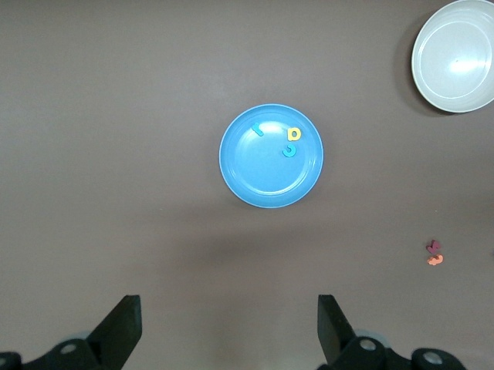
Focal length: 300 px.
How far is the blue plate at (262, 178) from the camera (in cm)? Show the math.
Actual size ≈ 19.8 cm
Edge pixels: (271, 104), (271, 208)
Size in the image = 208 − 104 = 104 px
Depth = focal length × actual size ÷ size in the image = 300 × 19.8 ÷ 104 = 57.1 cm
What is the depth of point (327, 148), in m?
0.59
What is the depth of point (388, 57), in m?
0.57
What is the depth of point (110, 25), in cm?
54.1
